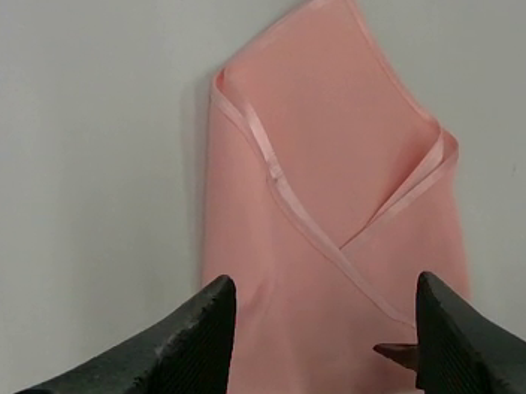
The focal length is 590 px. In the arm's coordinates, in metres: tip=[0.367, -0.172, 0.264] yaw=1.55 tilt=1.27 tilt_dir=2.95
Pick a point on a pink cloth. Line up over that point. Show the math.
Pink cloth: at (329, 196)
Going straight down, the gripper lands at: (127, 359)
Offset right in the picture ≈ 0.138 m
Offset up in the picture ≈ 0.130 m
Picture right, in the arm's axes = (cos(yaw), sin(yaw)) = (cos(1.55), sin(1.55)) = (0.021, 1.000)
Picture up, in the arm's axes = (-sin(yaw), cos(yaw)) = (-1.000, 0.021)
Move = offset right × picture right + offset up × picture up = 0.138 × (0.021, 1.000) + 0.130 × (-1.000, 0.021) = (-0.127, 0.141) m
Goal = tip + move = (0.367, -0.172) + (-0.127, 0.141) = (0.240, -0.031) m
Distance to move = √((-0.127)² + 0.141²) = 0.190 m
Lined up before moving (within 0.02 m)? 0.190 ≥ 0.02, so no
